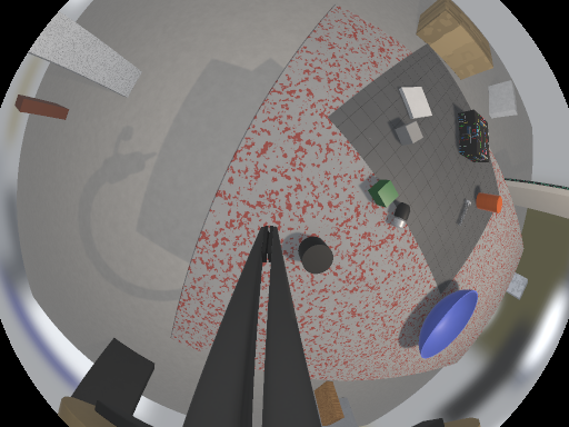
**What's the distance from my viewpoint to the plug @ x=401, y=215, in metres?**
Estimated at 0.219m.

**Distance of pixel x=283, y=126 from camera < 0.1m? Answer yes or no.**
no

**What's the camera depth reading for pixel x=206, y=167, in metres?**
Looks like 1.040m.

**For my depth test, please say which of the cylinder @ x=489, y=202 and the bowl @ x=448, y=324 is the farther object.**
Probably the bowl.

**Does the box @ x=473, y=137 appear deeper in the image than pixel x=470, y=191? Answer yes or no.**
no

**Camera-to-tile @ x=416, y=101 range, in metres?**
The camera is 0.202m from the tile @ x=416, y=101.

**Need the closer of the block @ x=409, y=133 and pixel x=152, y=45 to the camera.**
The block @ x=409, y=133, it seems.

